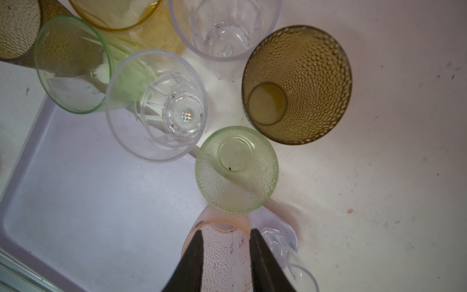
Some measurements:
If the gripper swept sideways toward the olive-brown dimpled translucent tumbler at <286, 107>, which of its sides, left or right, would the gripper reach first, as seen from the camera?
left
Would rotating the camera to the left push the tray at <99, 212> further from the centre of view?
no
